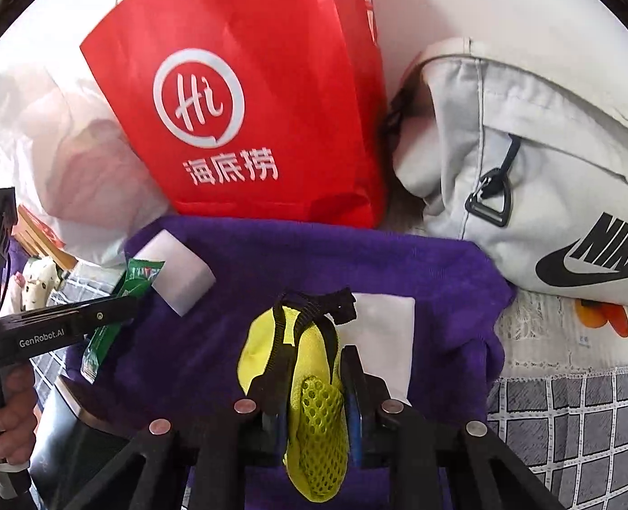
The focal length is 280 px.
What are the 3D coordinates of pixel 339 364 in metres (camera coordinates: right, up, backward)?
(0.011, -0.047, -0.112)

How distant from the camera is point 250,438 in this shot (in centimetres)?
6.5

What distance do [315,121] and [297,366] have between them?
0.145 metres

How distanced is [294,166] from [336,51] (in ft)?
0.296

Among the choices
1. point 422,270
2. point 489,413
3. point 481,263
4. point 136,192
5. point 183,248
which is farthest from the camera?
point 136,192

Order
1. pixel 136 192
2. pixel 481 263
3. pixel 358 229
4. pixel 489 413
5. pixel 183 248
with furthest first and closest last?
1. pixel 136 192
2. pixel 183 248
3. pixel 358 229
4. pixel 481 263
5. pixel 489 413

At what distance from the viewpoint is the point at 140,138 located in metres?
0.212

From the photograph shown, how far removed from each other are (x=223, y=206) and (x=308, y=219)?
86 millimetres

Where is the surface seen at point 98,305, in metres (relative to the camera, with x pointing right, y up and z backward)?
(-0.155, -0.032, -0.153)

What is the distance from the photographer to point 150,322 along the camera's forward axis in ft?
0.765

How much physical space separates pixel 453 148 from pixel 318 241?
12.6 centimetres

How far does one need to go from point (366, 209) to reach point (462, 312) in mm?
107

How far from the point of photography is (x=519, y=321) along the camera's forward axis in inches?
6.65

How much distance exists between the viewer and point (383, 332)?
0.519ft

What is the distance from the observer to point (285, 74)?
143 mm

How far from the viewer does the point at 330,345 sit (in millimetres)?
118

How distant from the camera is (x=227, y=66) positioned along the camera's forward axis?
14.4 cm

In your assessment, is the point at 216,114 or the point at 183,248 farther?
the point at 183,248

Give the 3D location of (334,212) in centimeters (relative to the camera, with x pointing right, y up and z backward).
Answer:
(1.6, 3.4, -22.1)

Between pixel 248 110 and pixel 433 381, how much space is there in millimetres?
213

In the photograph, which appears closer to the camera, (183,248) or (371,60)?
(371,60)

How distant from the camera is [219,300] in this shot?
9.18 inches
